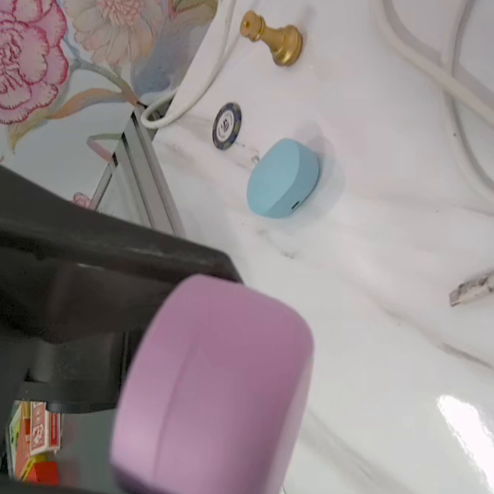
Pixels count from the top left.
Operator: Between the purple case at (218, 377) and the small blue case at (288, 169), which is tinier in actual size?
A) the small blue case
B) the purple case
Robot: B) the purple case
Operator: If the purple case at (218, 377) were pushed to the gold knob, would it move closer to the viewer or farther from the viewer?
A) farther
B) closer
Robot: A) farther
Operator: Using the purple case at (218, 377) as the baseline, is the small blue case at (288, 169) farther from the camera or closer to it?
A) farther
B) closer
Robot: A) farther
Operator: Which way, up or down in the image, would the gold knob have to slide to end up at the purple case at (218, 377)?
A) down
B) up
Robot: A) down
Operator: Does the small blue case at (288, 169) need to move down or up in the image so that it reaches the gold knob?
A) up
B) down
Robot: A) up
